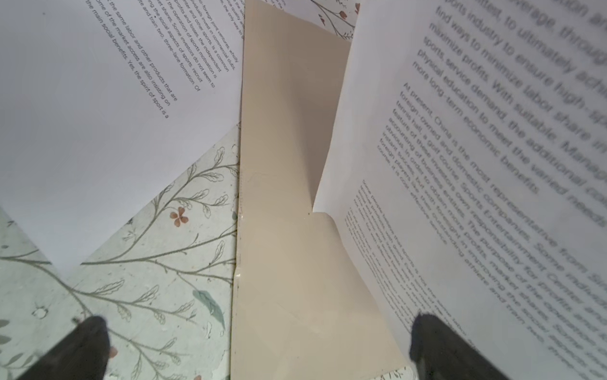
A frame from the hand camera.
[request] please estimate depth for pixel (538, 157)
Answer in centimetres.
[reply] 13.4 centimetres
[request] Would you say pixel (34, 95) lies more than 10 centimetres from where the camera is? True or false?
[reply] true
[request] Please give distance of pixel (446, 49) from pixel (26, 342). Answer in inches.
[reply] 9.5 inches
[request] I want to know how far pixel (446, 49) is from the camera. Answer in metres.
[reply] 0.145 metres
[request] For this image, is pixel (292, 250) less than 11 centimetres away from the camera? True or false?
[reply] false
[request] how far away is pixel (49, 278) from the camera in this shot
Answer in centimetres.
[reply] 16.4 centimetres
